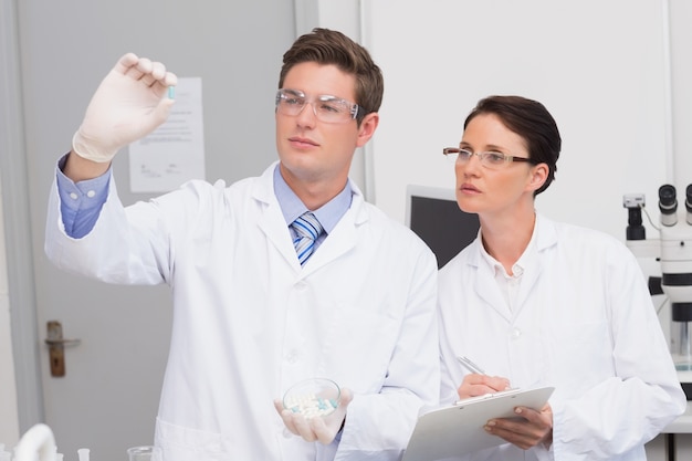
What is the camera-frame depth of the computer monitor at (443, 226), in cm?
298.3
